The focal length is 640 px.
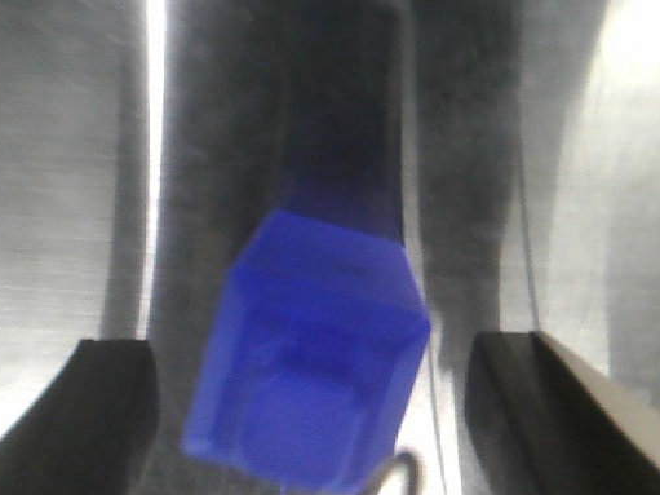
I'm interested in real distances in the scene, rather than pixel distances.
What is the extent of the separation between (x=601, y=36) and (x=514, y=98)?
0.03 m

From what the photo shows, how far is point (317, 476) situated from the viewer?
127mm

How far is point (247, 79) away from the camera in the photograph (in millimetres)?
192

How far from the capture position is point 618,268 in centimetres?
20.2

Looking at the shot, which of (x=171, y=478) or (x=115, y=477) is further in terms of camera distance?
(x=171, y=478)

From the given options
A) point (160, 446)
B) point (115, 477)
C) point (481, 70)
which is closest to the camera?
point (115, 477)

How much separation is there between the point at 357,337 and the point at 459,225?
0.09 m

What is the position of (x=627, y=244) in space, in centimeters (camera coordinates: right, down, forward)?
(9.1, -0.1, 20.1)

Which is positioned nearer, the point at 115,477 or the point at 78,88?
the point at 115,477

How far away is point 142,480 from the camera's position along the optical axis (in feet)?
0.72

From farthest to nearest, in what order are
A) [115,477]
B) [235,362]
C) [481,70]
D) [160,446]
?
[160,446] > [481,70] > [235,362] > [115,477]

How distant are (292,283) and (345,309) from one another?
1.2cm

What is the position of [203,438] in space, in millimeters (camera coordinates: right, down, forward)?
(-25, 38, 130)

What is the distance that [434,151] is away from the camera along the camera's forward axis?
196 millimetres

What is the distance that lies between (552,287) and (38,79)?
174mm

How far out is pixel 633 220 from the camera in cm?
19.9

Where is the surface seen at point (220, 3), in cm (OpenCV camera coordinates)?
(-3.3, -7.4, 18.8)

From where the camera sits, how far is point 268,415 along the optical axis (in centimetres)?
12.4

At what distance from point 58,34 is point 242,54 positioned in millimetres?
57

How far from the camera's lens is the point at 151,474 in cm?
21.9

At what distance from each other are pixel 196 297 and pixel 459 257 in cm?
8.5

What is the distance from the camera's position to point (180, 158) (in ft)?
0.65

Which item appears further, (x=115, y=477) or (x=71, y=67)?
(x=71, y=67)
